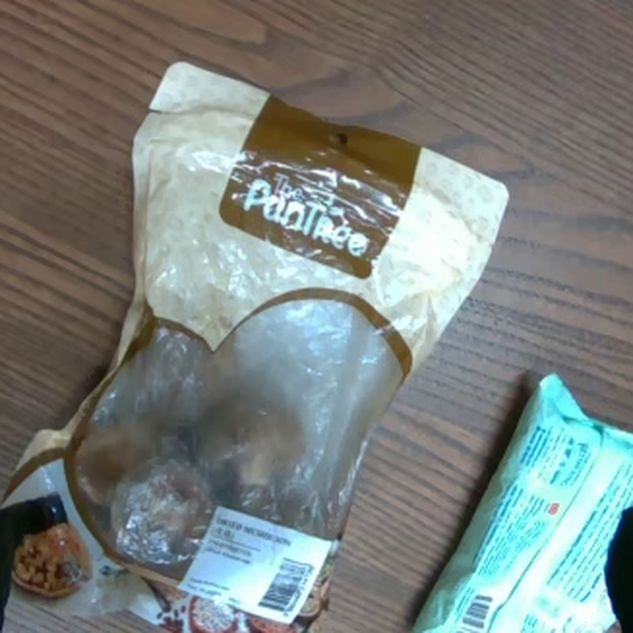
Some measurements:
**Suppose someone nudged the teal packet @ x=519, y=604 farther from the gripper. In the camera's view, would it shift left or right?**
right

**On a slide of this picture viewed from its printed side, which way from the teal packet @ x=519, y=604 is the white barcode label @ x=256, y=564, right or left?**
left

